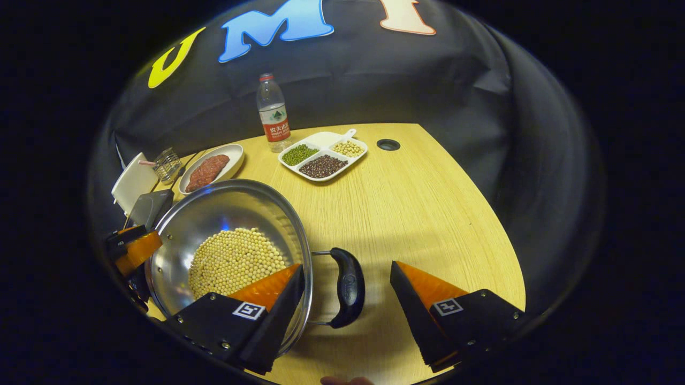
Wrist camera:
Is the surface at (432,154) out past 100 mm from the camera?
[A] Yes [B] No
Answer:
A
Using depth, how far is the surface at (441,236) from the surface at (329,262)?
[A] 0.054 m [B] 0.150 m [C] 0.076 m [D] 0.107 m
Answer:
B
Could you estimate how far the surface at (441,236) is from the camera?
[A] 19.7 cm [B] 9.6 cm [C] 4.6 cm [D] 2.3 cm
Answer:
A
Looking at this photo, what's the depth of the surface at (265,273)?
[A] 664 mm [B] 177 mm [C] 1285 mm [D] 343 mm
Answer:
B
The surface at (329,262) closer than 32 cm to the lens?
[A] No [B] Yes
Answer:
B
